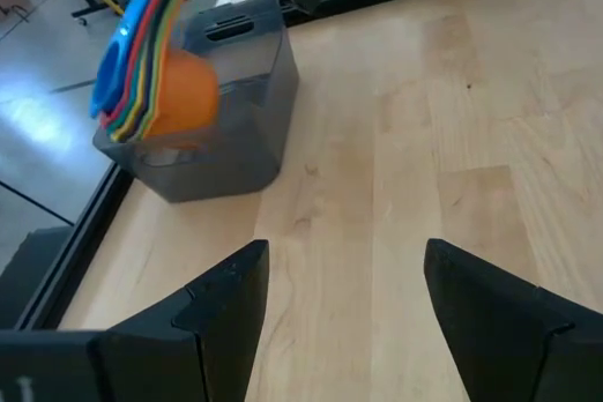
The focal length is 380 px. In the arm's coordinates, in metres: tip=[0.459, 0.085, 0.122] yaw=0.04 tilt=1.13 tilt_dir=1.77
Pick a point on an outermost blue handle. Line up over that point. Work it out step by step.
Outermost blue handle: at (103, 89)
Going straight down, the gripper lands at: (405, 389)
Gap right in the image: about -0.162 m
Gap up in the image: about 0.171 m
Image right, in the arm's axes = (cos(yaw), sin(yaw)) = (cos(0.04), sin(0.04)) = (0.999, 0.040)
Image up, in the arm's axes = (-sin(yaw), cos(yaw)) = (-0.040, 0.999)
Move = gap right * image right + gap up * image up = -0.162 * (0.999, 0.040) + 0.171 * (-0.040, 0.999) = (-0.169, 0.164) m
New position = tip + move = (0.459, 0.085) + (-0.169, 0.164) = (0.290, 0.249) m
Length of the move = sqrt((-0.169)^2 + 0.164^2) = 0.235 m
Lined up before moving (within 0.02 m)? 0.235 >= 0.02, so no
